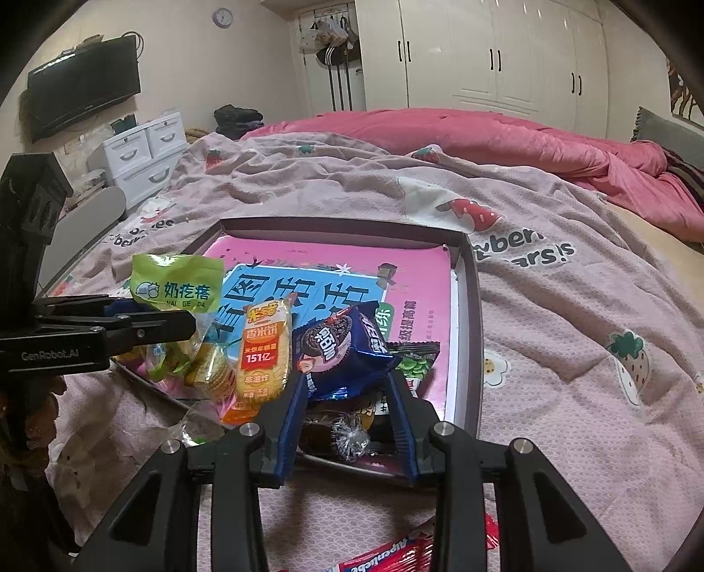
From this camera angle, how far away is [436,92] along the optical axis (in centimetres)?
170.6

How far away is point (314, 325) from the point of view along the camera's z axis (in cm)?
18.1

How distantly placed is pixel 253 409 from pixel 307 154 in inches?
20.89

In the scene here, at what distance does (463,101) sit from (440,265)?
244.6 centimetres

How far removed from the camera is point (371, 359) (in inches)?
5.37

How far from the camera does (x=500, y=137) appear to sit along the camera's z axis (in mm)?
487

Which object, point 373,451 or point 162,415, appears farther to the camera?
point 162,415

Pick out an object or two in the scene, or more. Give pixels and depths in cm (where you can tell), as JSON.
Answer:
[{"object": "green pea packet", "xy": [414, 357], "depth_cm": 15.6}, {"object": "red Alpenliebe candy roll", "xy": [396, 555]}, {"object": "blue Oreo pack", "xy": [348, 348], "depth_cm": 14.0}, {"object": "orange rice-cracker pack", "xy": [264, 348], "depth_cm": 16.6}, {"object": "television", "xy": [84, 97]}, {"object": "shallow dark-rimmed box", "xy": [469, 308], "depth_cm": 19.2}]

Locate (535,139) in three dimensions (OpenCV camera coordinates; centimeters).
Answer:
(49.0, -44.3, 47.7)

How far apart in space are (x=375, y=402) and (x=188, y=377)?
0.121m

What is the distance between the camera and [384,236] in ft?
0.901

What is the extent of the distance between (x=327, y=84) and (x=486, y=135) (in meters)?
2.935

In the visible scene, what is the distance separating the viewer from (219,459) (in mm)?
61

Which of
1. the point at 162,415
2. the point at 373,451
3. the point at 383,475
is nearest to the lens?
the point at 383,475

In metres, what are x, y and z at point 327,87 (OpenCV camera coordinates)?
(-0.252, -2.582, 2.385)

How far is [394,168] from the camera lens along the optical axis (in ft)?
1.487

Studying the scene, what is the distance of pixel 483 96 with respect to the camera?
157.3cm

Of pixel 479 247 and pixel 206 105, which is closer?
pixel 479 247
